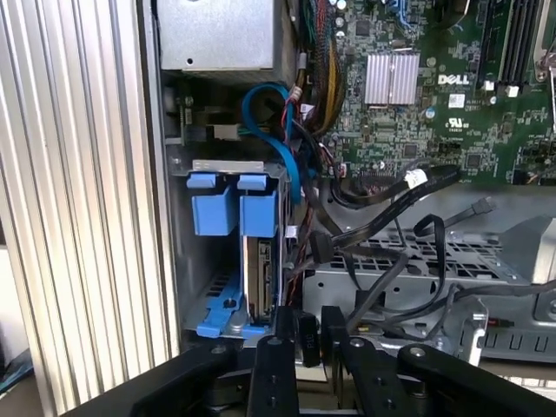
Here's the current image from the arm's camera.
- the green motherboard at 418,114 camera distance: 31 cm.
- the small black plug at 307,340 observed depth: 14 cm.
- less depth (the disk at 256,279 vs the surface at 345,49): The disk at 256,279.
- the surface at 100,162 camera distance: 39 cm.
